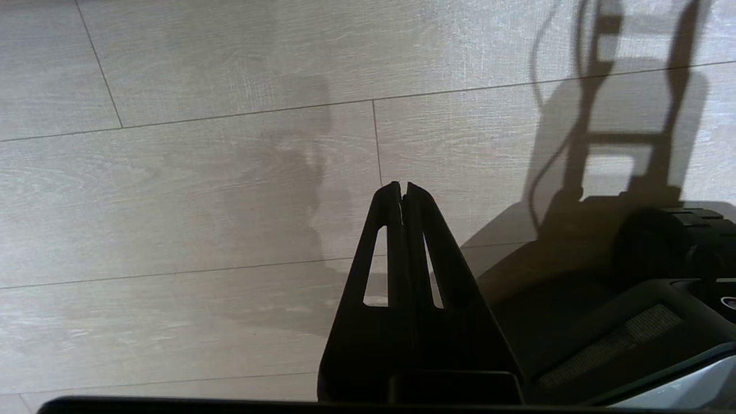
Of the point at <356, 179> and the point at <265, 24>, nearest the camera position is the point at <265, 24>.
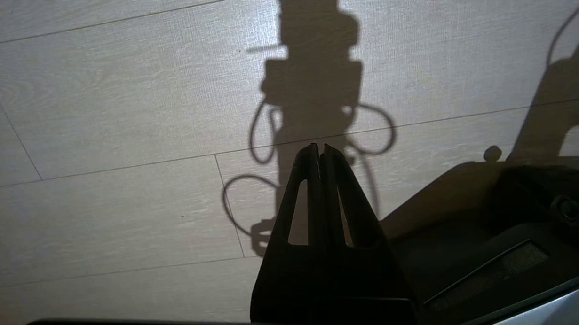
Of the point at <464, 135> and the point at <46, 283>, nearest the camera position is the point at <464, 135>.
